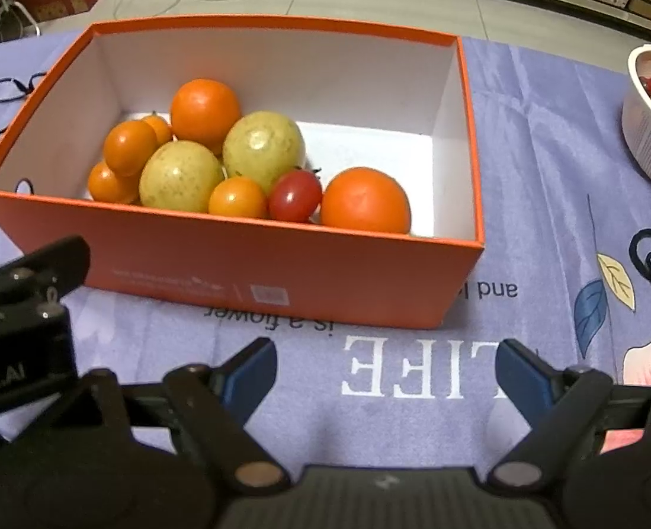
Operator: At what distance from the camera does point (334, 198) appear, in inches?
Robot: Approx. 10.3 inches
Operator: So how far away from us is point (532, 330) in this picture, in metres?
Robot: Approx. 0.267 metres
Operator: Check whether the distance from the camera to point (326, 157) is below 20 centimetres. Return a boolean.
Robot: False
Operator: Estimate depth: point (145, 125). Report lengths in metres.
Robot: Approx. 0.274 metres
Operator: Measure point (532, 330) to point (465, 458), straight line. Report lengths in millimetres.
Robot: Approx. 97 millimetres
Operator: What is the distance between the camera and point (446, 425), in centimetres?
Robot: Approx. 24.0 centimetres
